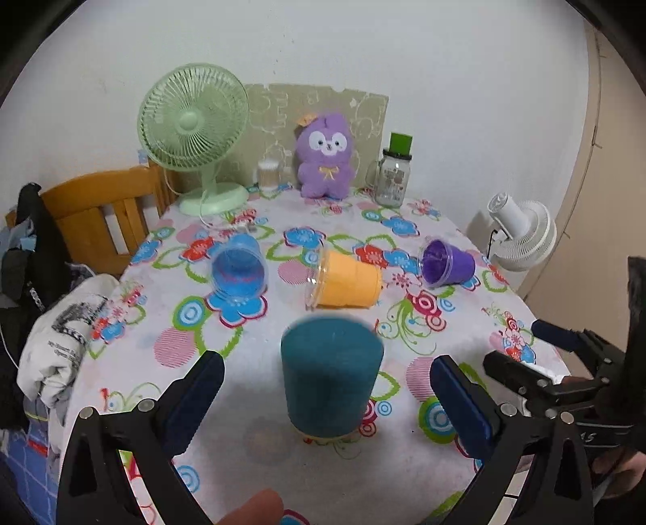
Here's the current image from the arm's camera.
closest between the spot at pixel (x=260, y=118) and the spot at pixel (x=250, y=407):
The spot at pixel (x=250, y=407)
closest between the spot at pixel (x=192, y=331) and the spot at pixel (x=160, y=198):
The spot at pixel (x=192, y=331)
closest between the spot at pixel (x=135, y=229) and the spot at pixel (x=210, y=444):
The spot at pixel (x=210, y=444)
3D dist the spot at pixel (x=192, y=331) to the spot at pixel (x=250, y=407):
120 millimetres
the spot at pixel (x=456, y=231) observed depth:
539 millimetres
